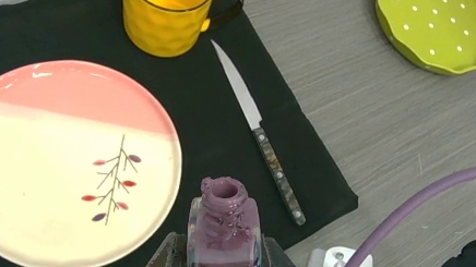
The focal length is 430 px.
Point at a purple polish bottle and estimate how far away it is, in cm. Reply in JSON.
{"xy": [223, 223], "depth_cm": 11.9}
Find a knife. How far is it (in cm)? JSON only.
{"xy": [245, 98], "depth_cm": 48.0}
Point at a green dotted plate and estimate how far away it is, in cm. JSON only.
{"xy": [436, 14], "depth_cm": 60.0}
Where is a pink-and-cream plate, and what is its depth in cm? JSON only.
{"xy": [62, 166], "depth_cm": 40.3}
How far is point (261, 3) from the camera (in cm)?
53.4
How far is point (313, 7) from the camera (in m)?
0.56
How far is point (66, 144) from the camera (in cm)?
41.0
